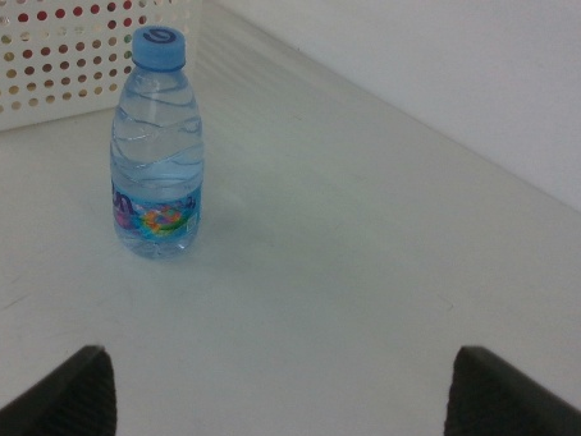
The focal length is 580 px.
<question>The blue cap — how wide is it in reality (inches)? Tell me briefly.</question>
<answer>Edge to edge, the blue cap spans 1.2 in.</answer>
<question>How far away from the viewer does the blue cap sit (inches)? Tell me briefly.</question>
<answer>The camera is separated from the blue cap by 13.3 in.</answer>
